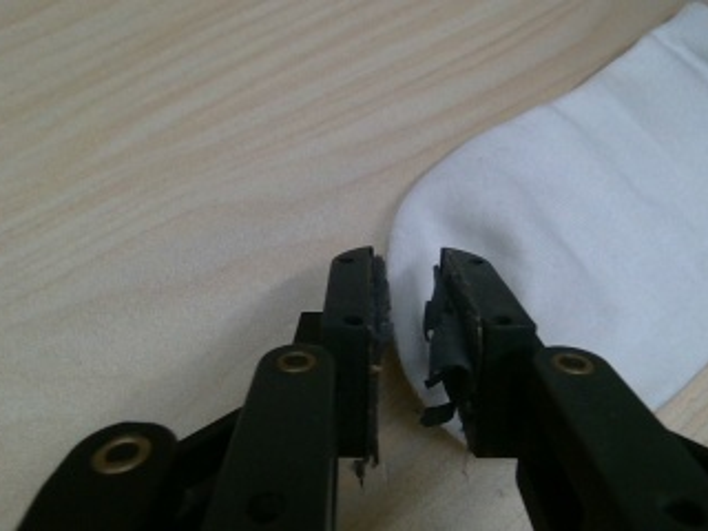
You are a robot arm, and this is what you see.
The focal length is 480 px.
Question: Does the camera see the spot at pixel (273, 111) from a shorter distance than the spot at pixel (76, 501)? Write 1 for yes and 0 for no.
Answer: 0

Question: Let me know whether the spot at pixel (182, 339) is farther from the camera than 40 mm. Write 1 for yes and 0 for no.
Answer: 1

Question: More than 100 mm between the camera and the spot at pixel (206, 494)? Write 1 for yes and 0 for no.
Answer: 0

Question: Work out whether the spot at pixel (308, 335) or the spot at pixel (109, 23) is the more distant one.
Answer: the spot at pixel (109, 23)

Question: How far do you reckon the spot at pixel (76, 501) is from the spot at pixel (109, 23)?
Answer: 137 mm

Question: At what distance from the camera does the spot at pixel (527, 324) appear?
Answer: 73 mm

